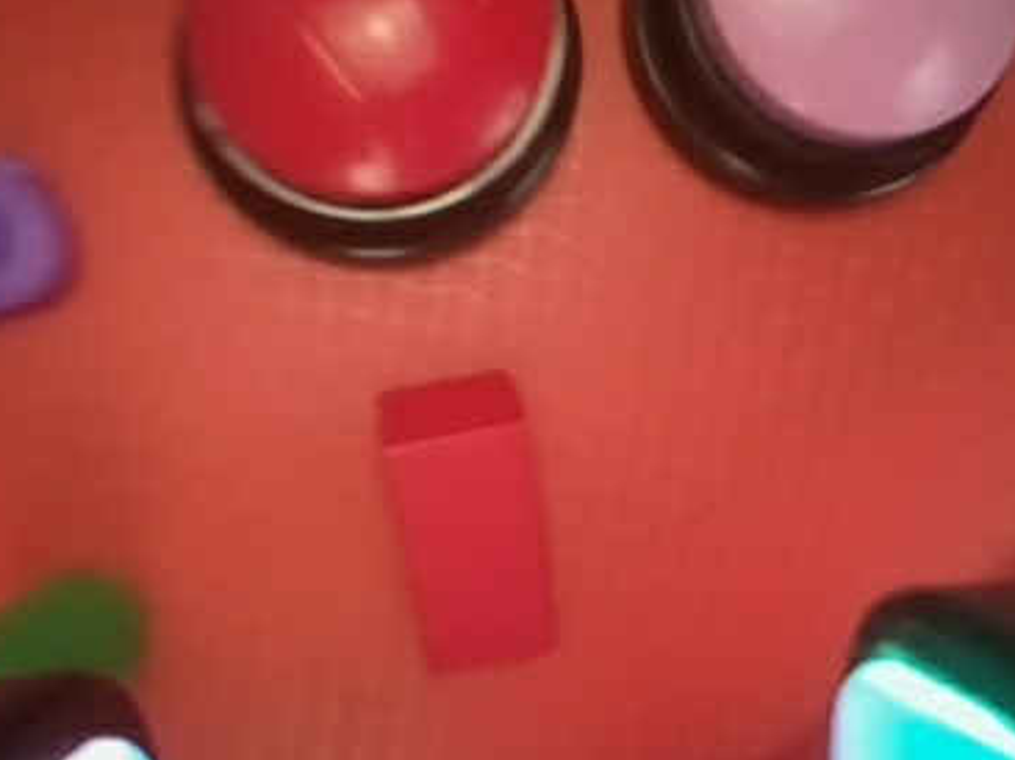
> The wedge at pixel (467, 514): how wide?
3.1 centimeters
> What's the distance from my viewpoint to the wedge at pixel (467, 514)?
19.3 centimeters
